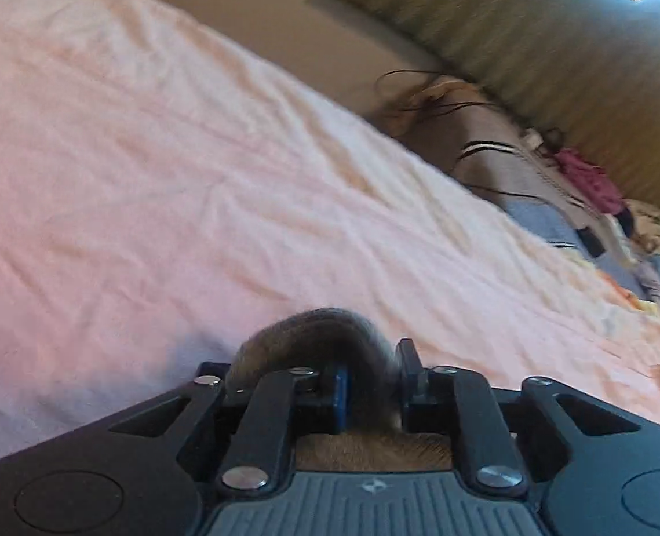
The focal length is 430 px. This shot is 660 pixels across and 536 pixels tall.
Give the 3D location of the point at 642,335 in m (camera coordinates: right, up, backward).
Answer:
(0.463, -0.109, -0.520)

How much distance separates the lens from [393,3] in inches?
36.07

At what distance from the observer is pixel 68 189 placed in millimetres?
177

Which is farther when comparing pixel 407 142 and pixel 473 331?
pixel 407 142

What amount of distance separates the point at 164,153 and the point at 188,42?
0.156 m

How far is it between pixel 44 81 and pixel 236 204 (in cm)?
14.6

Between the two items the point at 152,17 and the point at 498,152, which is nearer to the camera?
the point at 152,17

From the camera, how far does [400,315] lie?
0.854 feet

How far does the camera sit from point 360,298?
250 millimetres

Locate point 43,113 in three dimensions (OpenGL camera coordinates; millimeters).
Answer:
(-160, 81, -189)

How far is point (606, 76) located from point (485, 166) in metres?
0.694

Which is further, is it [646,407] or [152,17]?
[646,407]

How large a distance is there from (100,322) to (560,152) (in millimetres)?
1372

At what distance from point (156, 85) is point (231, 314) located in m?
0.175

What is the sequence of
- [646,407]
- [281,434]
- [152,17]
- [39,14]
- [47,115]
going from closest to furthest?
[281,434] < [47,115] < [39,14] < [152,17] < [646,407]

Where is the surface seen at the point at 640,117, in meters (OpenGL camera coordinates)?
(1.035, 0.501, -1.118)

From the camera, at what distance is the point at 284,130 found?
0.317m

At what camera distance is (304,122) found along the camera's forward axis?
34.0 cm

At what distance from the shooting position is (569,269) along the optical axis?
50.4 centimetres

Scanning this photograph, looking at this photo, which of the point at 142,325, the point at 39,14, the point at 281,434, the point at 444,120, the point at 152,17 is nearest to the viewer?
the point at 281,434

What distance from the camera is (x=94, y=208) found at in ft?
0.594

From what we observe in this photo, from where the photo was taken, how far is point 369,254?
0.281 meters
